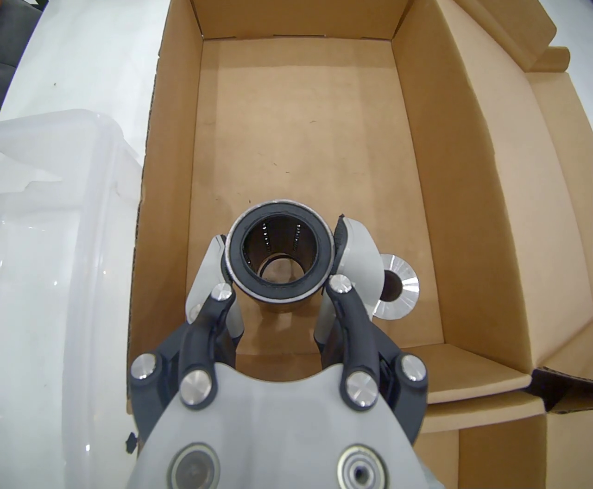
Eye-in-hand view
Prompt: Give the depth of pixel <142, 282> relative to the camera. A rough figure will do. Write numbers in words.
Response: Twelve centimetres

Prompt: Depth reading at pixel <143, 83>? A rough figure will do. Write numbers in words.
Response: Twenty-two centimetres

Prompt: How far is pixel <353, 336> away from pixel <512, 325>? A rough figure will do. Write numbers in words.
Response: Twelve centimetres

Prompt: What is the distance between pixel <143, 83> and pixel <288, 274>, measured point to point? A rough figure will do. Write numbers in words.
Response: Twenty-four centimetres

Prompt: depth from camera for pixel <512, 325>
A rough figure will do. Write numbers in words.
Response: Twelve centimetres

